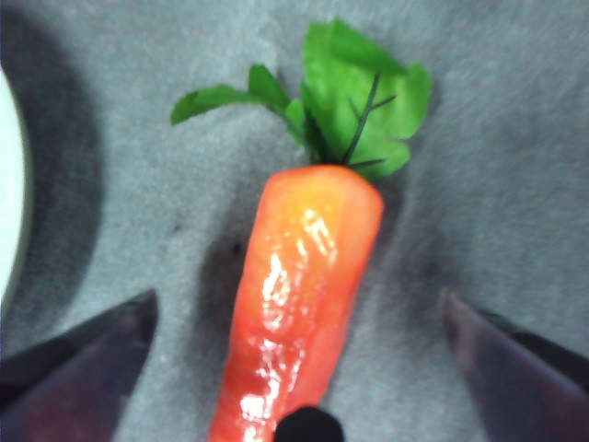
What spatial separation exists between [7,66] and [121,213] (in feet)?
0.278

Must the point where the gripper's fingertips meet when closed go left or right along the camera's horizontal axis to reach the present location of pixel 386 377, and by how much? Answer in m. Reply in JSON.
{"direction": "right", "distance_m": 0.029}

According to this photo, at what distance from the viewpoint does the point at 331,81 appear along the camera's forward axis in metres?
0.129

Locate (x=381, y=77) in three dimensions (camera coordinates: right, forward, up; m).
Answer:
(0.024, 0.125, 0.043)

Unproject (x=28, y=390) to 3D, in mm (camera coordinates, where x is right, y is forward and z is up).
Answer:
(-50, 76, -31)

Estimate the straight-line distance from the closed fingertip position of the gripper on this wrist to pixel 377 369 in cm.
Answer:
3.8

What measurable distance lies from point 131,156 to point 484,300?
14.2cm

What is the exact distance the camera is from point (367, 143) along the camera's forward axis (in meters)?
0.134

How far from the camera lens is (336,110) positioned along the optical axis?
0.131m

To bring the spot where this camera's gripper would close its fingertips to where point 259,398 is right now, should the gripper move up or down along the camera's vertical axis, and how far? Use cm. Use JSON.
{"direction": "down", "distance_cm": 2.2}

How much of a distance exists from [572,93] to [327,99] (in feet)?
0.308

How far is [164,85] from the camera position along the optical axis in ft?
0.553

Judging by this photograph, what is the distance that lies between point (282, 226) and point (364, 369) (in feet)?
0.209

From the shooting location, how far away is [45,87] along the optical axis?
6.81 inches

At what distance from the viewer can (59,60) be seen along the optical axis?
0.175m

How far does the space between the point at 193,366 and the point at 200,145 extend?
83mm

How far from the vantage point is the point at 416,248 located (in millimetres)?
149

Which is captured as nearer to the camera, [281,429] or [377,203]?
[281,429]

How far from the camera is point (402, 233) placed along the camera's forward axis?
0.150m

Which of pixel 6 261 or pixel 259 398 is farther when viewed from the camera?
pixel 6 261

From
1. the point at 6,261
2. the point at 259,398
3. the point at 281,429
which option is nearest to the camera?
the point at 281,429

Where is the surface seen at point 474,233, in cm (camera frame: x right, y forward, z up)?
(6.1, 14.8, -0.5)

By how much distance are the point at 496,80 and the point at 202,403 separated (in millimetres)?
159

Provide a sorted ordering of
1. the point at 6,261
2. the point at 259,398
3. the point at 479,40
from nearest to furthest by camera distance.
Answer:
the point at 259,398, the point at 6,261, the point at 479,40

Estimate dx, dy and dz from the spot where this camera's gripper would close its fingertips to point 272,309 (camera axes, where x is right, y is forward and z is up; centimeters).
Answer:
(-0.8, -2.0, 0.1)

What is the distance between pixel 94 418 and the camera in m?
0.097
